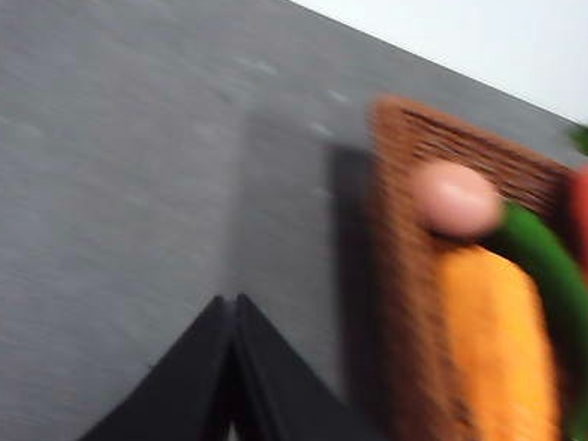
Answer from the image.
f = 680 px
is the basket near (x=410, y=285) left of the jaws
No
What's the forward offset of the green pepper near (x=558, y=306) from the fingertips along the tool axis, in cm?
Roughly 20.9 cm
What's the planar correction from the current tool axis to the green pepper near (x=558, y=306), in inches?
6.9 in right; 5.3 in down
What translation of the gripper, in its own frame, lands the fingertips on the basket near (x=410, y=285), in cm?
7.2 cm right; 7.8 cm down; 13.6 cm forward
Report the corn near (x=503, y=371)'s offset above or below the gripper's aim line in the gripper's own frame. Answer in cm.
10.1 cm down
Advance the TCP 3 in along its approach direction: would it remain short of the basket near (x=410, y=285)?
Yes
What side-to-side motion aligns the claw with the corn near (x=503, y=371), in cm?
10.4 cm right
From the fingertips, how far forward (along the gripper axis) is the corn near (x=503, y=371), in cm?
Roughly 11.3 cm
